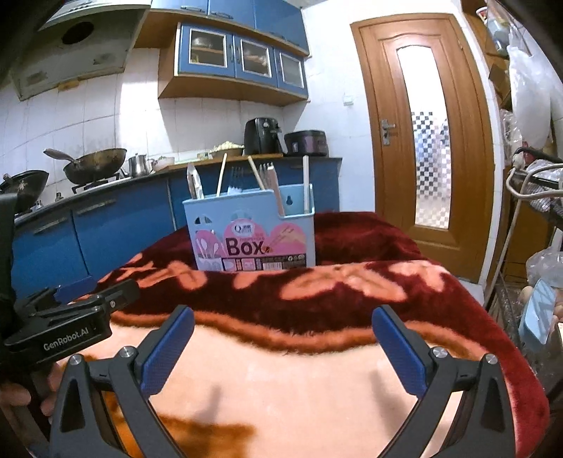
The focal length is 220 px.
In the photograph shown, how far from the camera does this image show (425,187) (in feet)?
3.792

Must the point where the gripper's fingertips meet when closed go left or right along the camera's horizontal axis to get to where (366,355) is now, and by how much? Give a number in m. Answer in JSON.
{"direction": "right", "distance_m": 0.062}

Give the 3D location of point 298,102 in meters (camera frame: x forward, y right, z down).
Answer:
(1.532, 0.137, -1.197)

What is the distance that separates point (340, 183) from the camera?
157.9cm

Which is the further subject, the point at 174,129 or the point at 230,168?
the point at 174,129

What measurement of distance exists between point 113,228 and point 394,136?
1598 mm

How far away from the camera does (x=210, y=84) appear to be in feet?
3.136

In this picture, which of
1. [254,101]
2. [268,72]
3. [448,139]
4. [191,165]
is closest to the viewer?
[191,165]

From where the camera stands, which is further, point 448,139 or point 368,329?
point 448,139

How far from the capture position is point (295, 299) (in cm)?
22.3

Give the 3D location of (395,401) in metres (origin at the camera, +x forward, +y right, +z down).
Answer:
(0.095, 0.071, 0.099)

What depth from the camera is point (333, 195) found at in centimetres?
154.4

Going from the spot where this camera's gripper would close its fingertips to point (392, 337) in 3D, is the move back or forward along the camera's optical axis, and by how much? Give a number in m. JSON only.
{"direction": "back", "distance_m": 0.044}

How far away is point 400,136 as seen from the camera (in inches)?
44.92

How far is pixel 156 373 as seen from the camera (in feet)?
0.208

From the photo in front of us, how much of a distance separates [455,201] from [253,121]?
139.4cm

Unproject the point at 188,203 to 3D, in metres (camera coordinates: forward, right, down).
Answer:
(0.294, -0.138, -0.061)

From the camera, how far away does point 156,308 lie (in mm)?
220

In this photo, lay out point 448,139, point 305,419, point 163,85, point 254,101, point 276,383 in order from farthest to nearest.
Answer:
point 254,101 > point 448,139 > point 163,85 > point 276,383 > point 305,419

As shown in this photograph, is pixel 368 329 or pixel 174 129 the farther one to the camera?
pixel 174 129

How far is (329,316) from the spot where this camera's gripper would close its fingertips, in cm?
7.9

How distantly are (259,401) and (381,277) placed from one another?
0.195 metres

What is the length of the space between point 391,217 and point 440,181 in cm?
44.9

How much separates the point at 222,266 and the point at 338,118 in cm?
154.1

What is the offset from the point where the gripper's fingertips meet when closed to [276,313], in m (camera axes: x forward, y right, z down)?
(0.073, -0.006, 0.031)

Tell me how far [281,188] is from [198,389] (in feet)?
0.944

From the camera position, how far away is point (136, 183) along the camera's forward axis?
1.953ft
